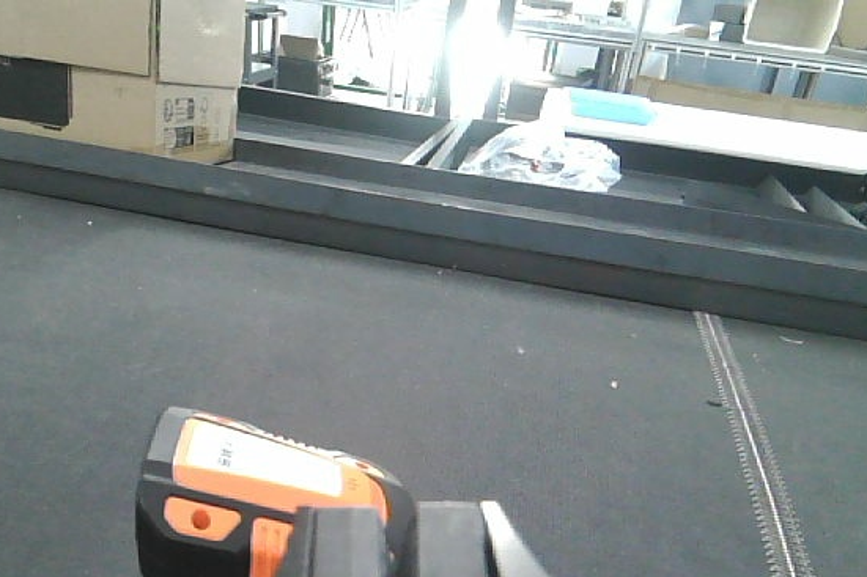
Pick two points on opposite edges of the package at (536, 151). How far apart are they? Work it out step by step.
Physical span ≈ 28.0 cm
Edges: (487, 144), (619, 164)
Apparent span = √((619 − 487)² + (164 − 144)²) = 134 px
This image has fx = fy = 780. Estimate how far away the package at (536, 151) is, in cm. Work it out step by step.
Distance = focal length × physical span / apparent span = 780 × 28.0 / 134 = 163.0 cm
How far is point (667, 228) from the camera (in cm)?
111.8
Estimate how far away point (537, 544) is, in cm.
52.3
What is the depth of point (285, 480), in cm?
27.8
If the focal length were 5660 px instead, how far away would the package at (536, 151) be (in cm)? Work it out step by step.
Distance = focal length × physical span / apparent span = 5660 × 28.0 / 134 = 1182.7 cm
